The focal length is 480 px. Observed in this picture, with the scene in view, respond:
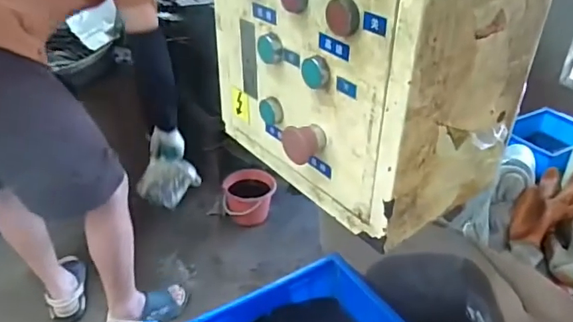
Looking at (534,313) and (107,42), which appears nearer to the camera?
(534,313)

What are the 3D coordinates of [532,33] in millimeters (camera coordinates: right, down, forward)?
(238, -123, 442)

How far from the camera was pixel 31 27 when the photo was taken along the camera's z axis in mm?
1160

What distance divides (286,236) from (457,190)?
1.474m

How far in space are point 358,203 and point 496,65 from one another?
0.604 ft

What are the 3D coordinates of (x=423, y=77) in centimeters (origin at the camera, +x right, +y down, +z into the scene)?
(10.8, -6.5, 36.7)

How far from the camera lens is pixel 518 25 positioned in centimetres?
42.0

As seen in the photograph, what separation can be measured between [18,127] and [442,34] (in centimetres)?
113.1

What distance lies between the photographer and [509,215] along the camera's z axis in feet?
2.095

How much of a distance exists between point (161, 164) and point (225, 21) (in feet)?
3.970

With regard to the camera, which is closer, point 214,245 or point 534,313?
point 534,313

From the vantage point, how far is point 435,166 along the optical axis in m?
0.447

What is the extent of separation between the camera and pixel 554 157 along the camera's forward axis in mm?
810

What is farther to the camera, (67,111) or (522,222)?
(67,111)

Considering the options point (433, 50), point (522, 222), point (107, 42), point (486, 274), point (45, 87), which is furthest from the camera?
point (107, 42)

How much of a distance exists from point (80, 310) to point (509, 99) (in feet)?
5.353

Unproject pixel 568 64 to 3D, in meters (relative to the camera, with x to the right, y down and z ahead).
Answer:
(1.484, -0.505, 2.391)

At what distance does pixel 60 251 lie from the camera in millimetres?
1583

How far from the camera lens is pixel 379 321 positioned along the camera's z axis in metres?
0.756

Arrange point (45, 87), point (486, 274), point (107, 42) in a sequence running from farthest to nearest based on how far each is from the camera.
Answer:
point (107, 42) → point (45, 87) → point (486, 274)

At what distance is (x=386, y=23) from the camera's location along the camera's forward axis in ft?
1.183

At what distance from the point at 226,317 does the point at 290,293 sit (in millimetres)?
108

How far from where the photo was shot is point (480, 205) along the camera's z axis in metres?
0.567
